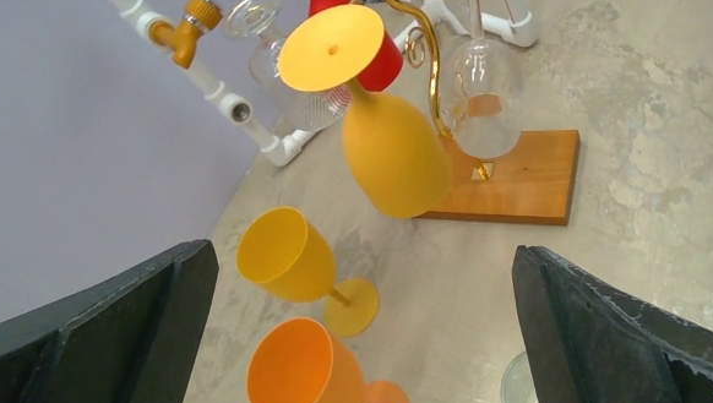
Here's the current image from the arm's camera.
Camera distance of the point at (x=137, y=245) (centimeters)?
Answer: 75.3 cm, roughly.
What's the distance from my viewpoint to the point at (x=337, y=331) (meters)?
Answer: Estimated at 0.627 m.
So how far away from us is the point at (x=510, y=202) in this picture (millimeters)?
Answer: It's roughly 589 mm from the lens.
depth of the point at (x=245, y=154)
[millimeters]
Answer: It's about 885 mm away.
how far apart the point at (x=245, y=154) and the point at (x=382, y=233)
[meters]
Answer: Estimated: 0.322 m.
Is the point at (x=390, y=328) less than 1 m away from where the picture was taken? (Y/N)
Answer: Y
